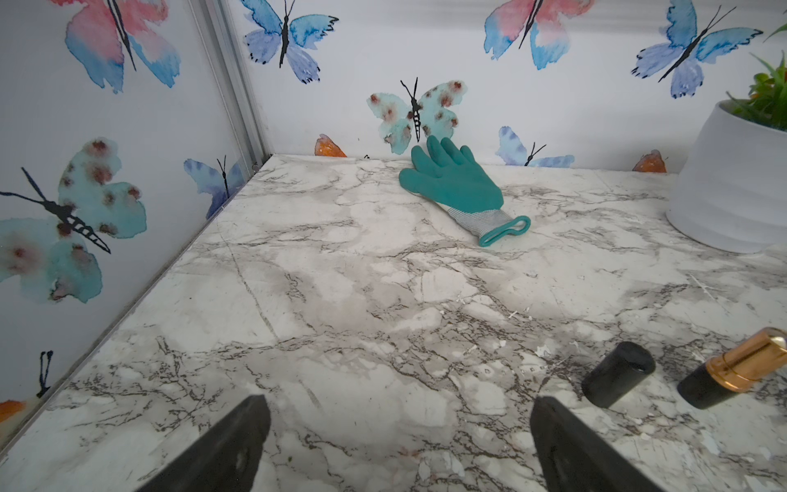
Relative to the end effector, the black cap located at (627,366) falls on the right.
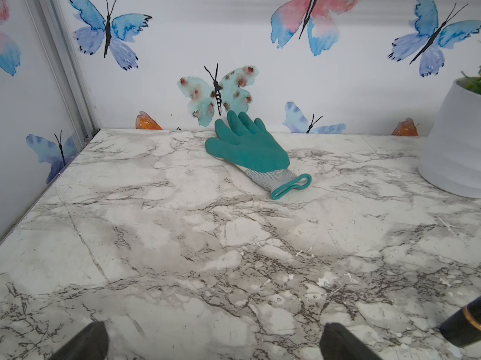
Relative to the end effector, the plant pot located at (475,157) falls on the right.
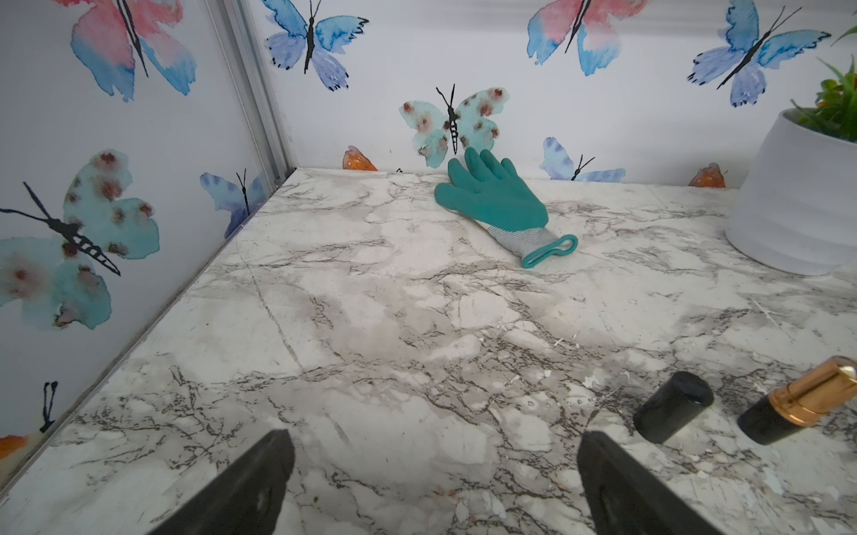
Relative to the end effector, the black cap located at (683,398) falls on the right.
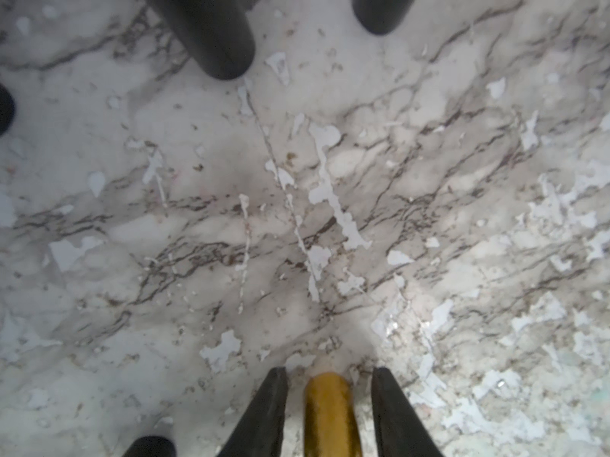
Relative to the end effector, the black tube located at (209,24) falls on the left.
